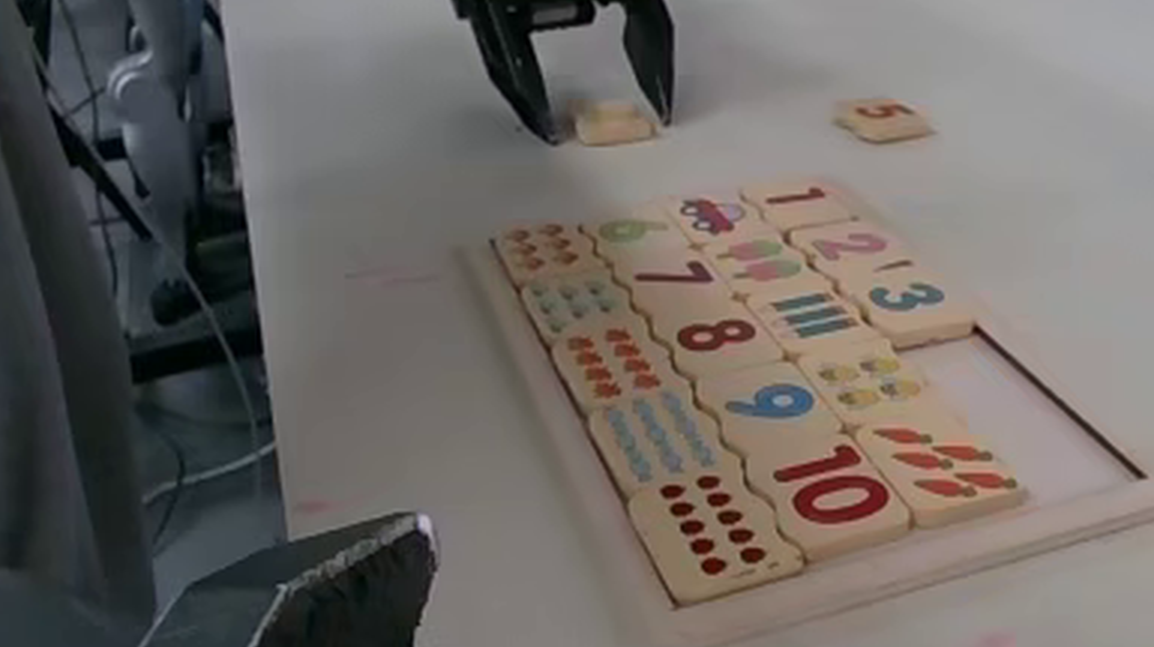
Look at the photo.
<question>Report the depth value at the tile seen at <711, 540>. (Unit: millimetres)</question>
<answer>The depth is 249 millimetres.</answer>
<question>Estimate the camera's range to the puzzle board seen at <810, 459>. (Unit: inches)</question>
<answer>Close to 10.6 inches.</answer>
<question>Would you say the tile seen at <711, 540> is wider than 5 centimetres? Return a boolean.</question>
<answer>False</answer>
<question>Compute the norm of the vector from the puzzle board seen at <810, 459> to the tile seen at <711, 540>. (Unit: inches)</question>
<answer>1.4 inches or so.</answer>
